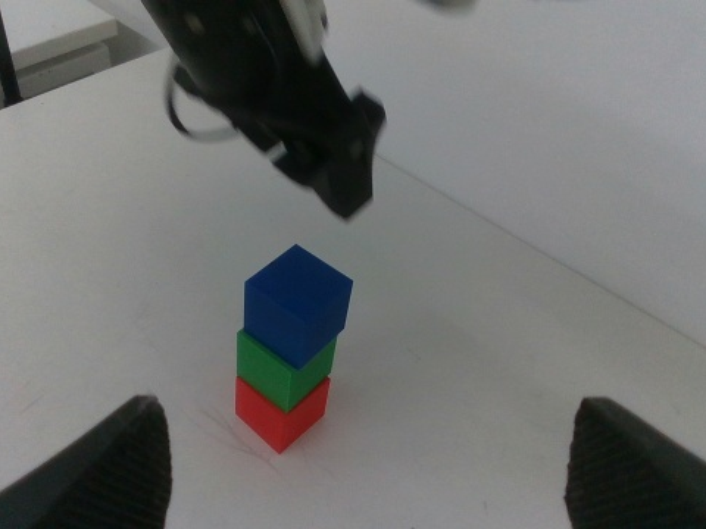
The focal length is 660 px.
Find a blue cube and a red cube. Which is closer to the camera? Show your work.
Blue cube: pixel (297, 293), depth ≈ 41.4 cm
Red cube: pixel (281, 426), depth ≈ 48.8 cm
Depths: 41.4 < 48.8
Closer to the camera: blue cube
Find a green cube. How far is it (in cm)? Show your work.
Location: (284, 382)
Edge pixels: (237, 368), (327, 376)
Size in pixels = √((327 − 237)² + (376 − 368)²) = 90 px
True size ≈ 6.4 cm
Depth = focal length × true size ÷ size in pixels = 660 × 6.4 ÷ 90 = 46.9 cm
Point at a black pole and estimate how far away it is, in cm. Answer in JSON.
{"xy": [3, 37], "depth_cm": 76.1}
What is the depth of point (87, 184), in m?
0.702
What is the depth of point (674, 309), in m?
0.657
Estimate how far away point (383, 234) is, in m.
0.708
